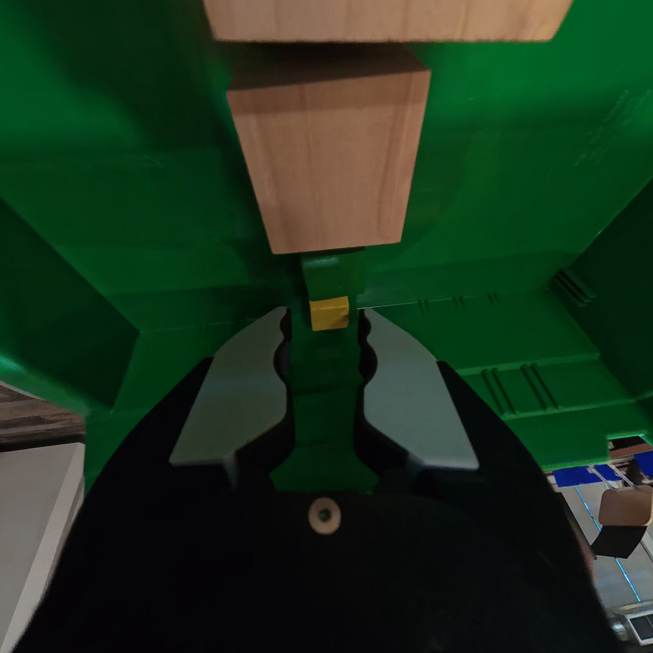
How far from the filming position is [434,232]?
5.19 inches

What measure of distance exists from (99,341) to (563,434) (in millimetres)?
236

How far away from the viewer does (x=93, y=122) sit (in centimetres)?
8.2

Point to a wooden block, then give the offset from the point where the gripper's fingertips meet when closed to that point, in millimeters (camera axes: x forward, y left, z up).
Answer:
(332, 166), offset (-82, -2, 30)

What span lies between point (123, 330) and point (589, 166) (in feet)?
0.773

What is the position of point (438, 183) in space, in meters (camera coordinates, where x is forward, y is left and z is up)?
(0.112, -0.046, 0.058)

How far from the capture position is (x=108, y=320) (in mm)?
142

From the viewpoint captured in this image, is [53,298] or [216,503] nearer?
[216,503]

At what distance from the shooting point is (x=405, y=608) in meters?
0.040

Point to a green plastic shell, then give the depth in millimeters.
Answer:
(141, 212), 106 millimeters

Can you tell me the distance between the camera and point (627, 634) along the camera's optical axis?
168.32 inches

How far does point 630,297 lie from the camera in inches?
5.40

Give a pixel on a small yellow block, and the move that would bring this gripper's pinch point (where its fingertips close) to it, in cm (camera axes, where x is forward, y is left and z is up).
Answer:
(328,312), offset (-1.0, -0.1, 0.0)

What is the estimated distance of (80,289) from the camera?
12.6cm

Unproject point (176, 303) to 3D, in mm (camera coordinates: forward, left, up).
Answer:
(150, 82, 12)

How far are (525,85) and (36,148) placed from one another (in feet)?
0.513

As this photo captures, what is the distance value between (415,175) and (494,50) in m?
0.038

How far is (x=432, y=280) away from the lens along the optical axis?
0.160m

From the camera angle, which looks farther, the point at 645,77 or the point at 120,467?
the point at 645,77

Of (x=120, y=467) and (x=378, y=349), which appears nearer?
(x=120, y=467)
